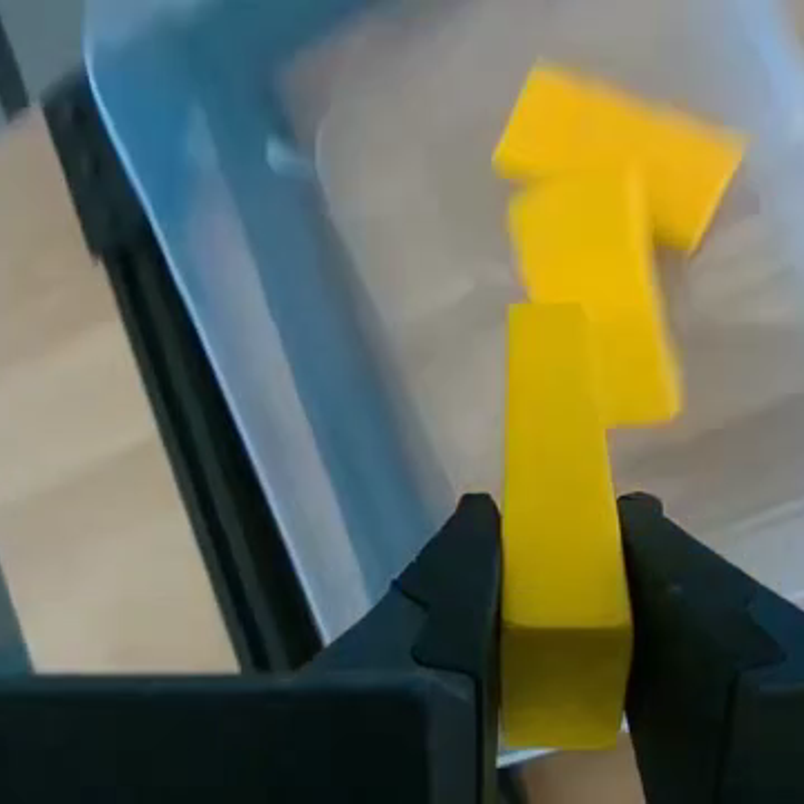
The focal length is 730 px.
**Question:** What planar move lines the claw up with the yellow block at [586, 126], no forward motion?
(A) right by 17 mm, then up by 61 mm
(B) right by 17 mm, then down by 61 mm
**Answer:** A

**Question:** Tool tip moves 200 mm along its heading. Still short of the yellow block at [586, 126] afterwards?
(A) No
(B) Yes
**Answer:** A

